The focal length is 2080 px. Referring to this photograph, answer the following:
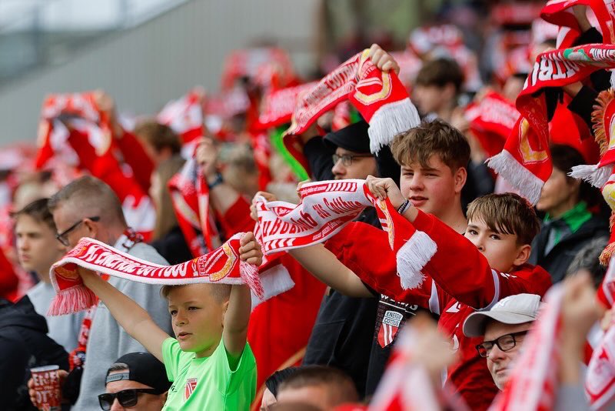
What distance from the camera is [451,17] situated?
28500 millimetres

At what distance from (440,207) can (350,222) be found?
404 mm

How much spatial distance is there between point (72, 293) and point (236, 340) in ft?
4.40

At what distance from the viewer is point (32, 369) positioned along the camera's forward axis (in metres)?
9.34

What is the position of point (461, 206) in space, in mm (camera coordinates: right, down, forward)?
(679, 5, 9156)

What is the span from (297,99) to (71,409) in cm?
223

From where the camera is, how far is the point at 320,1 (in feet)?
108

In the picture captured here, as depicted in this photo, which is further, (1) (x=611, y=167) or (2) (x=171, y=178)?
(2) (x=171, y=178)

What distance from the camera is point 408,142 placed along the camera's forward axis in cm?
820

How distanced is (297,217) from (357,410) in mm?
2905

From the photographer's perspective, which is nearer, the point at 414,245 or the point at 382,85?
the point at 414,245

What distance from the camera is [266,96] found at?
13820 millimetres

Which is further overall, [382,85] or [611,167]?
[382,85]

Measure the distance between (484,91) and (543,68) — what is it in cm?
411

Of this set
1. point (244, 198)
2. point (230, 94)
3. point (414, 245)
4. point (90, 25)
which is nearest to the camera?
point (414, 245)

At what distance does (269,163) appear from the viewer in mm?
16047

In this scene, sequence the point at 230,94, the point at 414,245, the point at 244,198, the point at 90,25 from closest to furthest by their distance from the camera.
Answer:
the point at 414,245 → the point at 244,198 → the point at 230,94 → the point at 90,25

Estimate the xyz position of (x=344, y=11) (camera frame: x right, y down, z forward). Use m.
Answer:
(0.59, -3.12, 33.47)

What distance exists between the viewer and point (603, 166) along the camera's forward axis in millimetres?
7531

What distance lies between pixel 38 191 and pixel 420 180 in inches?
383

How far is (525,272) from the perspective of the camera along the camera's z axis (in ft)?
26.0

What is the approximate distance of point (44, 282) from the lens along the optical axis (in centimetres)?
1118

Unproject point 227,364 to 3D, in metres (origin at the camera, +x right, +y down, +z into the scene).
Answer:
(-0.29, 0.58, 7.60)
